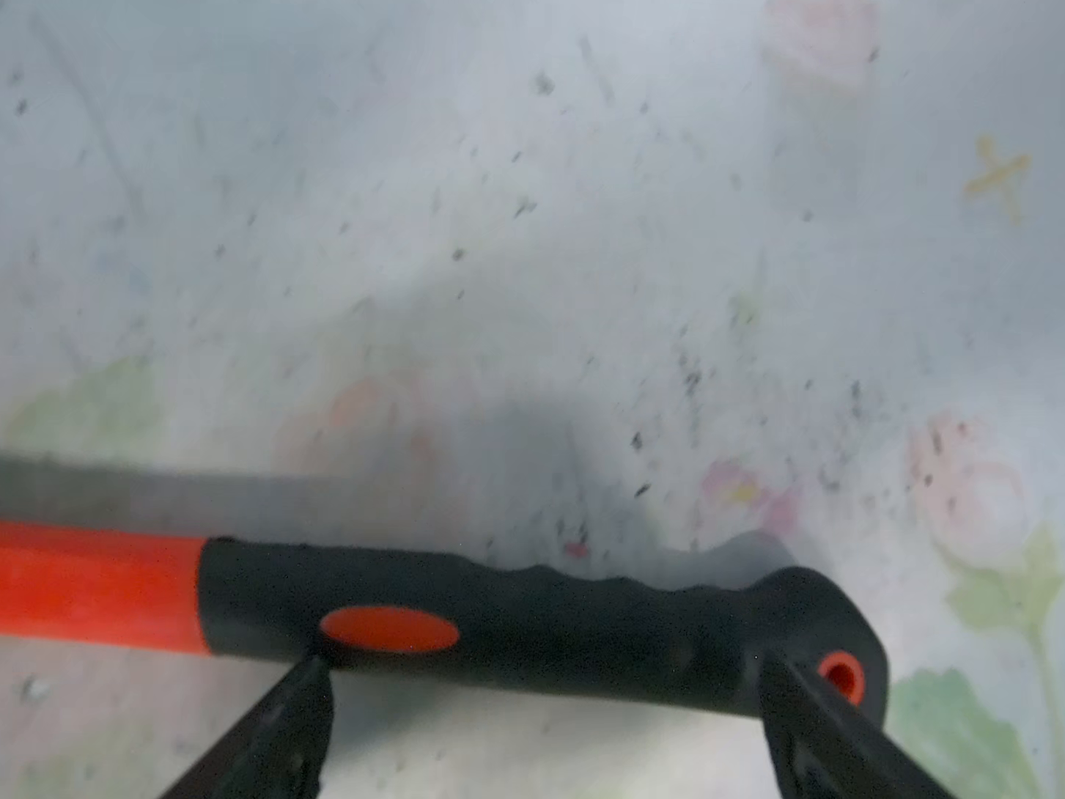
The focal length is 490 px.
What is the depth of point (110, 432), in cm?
10.7
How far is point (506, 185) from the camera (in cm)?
12.6
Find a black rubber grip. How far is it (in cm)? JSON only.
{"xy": [555, 634], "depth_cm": 9.4}
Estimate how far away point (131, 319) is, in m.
0.11
